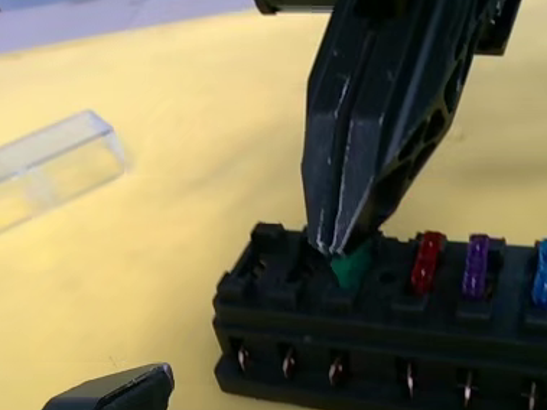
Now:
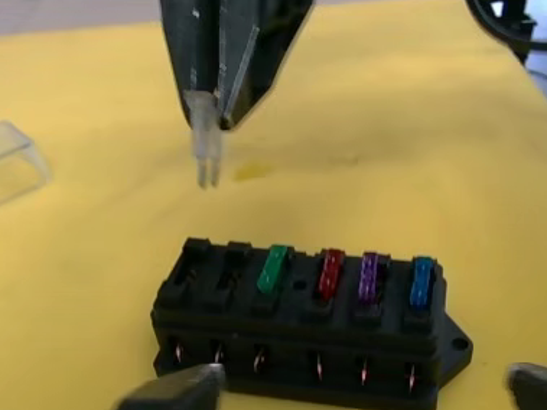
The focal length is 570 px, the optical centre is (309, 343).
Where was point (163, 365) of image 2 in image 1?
[224, 373]
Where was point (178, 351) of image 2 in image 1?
[241, 356]
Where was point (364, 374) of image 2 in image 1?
[468, 391]
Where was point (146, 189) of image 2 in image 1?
[226, 176]
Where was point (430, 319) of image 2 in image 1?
out of view
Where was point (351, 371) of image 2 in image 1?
[451, 387]
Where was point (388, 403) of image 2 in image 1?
out of view
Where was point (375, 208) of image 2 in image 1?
[486, 191]
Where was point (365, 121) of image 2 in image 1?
[475, 95]
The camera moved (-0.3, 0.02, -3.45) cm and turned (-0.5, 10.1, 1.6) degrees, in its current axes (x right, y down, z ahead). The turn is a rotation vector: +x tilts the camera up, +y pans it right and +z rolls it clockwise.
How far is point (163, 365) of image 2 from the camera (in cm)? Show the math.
In image 1: (224, 373)
Lens distortion: small
With the camera's turn undone = (224, 373) rotated by (0.5, -10.1, -1.6) degrees = (118, 373)
Parallax in x = 118 - 163 = -45 px
Pixels from centre = 118 - 309 = -191 px
Depth = (focal length × move right - pixels from centre × move ahead) / parallax = (570 × (-0.3) - (-191) × (-3.45)) / (-45) = (-171 - 658.95) / (-45) = -829.95 / (-45) = 18.4 cm
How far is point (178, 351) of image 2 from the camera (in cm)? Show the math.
In image 1: (241, 356)
Lens distortion: small
With the camera's turn undone = (241, 356) rotated by (0.5, -10.1, -1.6) degrees = (136, 355)
Parallax in x = 136 - 178 = -42 px
Pixels from centre = 136 - 309 = -173 px
Depth = (focal length × move right - pixels from centre × move ahead) / parallax = (570 × (-0.3) - (-173) × (-3.45)) / (-42) = (-171 - 596.85) / (-42) = -767.85 / (-42) = 18.3 cm
